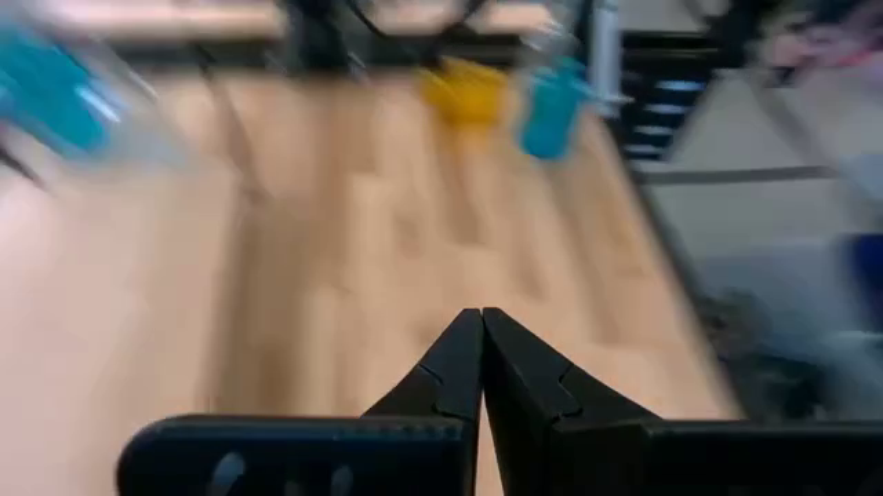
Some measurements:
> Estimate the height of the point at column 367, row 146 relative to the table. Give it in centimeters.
around 0.0 centimetres
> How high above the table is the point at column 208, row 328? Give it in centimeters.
around 4.5 centimetres
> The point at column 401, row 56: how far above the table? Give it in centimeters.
around 1.9 centimetres
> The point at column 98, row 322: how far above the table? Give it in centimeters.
around 4.5 centimetres
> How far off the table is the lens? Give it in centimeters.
around 37.4 centimetres
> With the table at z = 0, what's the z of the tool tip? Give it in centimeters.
around 27.4 centimetres
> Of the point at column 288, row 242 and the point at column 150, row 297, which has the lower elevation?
the point at column 288, row 242
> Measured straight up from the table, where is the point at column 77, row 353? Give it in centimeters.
around 4.5 centimetres
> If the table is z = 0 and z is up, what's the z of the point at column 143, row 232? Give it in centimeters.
around 4.5 centimetres
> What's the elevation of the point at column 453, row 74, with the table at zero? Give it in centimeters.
around 5.3 centimetres
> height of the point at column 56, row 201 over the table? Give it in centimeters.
around 4.5 centimetres
